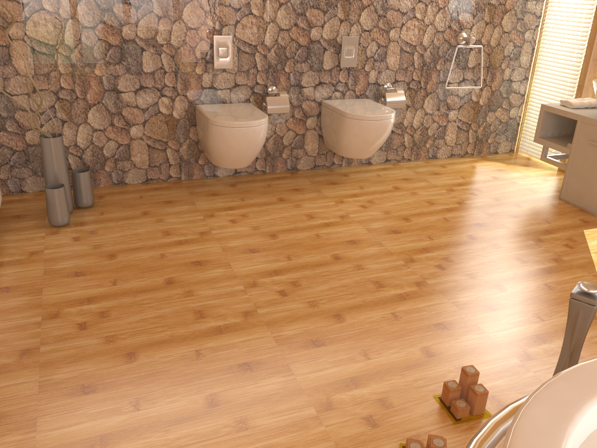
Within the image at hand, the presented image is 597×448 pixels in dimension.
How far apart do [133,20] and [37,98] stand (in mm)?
720

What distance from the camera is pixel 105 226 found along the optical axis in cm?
308

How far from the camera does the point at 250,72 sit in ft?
12.0

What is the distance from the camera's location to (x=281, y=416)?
1.80m

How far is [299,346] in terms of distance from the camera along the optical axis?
2147 millimetres

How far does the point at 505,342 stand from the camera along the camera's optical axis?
7.31 ft

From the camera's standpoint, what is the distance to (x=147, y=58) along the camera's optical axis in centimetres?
340

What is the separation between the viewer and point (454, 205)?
358 cm

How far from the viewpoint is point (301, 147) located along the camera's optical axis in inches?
158

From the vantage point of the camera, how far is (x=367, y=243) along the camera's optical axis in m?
3.01

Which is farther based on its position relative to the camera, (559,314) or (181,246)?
(181,246)

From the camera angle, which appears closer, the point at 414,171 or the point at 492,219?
the point at 492,219

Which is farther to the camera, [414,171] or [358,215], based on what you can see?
[414,171]

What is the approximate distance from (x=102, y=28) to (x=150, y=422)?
239 centimetres

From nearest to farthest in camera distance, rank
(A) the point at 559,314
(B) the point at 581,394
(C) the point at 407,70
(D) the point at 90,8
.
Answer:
1. (B) the point at 581,394
2. (A) the point at 559,314
3. (D) the point at 90,8
4. (C) the point at 407,70

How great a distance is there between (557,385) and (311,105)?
126 inches

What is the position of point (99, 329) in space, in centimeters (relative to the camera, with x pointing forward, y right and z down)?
(220, -77, 41)

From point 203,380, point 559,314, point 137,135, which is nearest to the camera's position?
point 203,380

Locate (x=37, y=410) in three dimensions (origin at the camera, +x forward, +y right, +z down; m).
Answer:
(1.79, -0.82, 0.59)

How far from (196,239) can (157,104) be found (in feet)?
3.47

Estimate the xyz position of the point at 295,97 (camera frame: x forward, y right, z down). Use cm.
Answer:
(385, -2, -86)

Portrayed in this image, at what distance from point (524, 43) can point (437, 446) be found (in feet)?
12.2

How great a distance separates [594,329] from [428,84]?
2.38 metres
